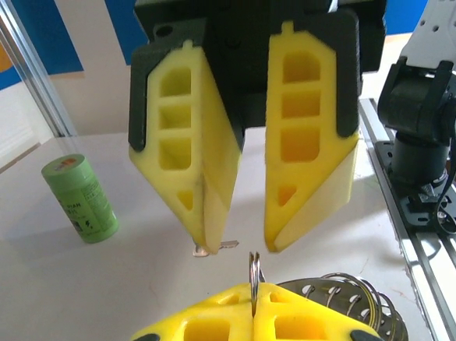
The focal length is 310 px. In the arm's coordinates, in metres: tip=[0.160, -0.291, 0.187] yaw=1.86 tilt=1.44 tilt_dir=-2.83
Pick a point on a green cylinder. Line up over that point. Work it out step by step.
Green cylinder: pixel (70, 177)
Where the gripper would land: below the picture
Gap right in the picture ≈ -0.218 m
Gap up in the picture ≈ 0.234 m
Picture right, in the arm's axes = (cos(yaw), sin(yaw)) = (cos(1.86), sin(1.86)) = (-0.285, 0.958)
Picture up, in the arm's axes = (-sin(yaw), cos(yaw)) = (-0.958, -0.285)
Move = gap right × picture right + gap up × picture up = -0.218 × (-0.285, 0.958) + 0.234 × (-0.958, -0.285) = (-0.162, -0.276) m
Goal = tip + move = (0.160, -0.291) + (-0.162, -0.276) = (-0.002, -0.567) m
Length of the move = √((-0.162)² + (-0.276)²) = 0.320 m
Lined up to begin with (within 0.02 m)? 0.320 ≥ 0.02, so no
